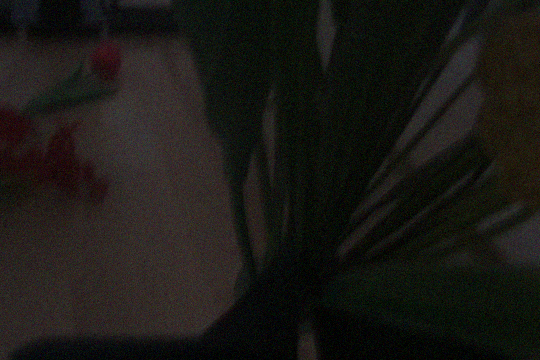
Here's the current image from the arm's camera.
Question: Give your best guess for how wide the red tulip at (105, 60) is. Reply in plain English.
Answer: 1.7 in, roughly.

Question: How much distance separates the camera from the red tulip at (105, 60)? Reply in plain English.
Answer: Maybe 18.2 in.

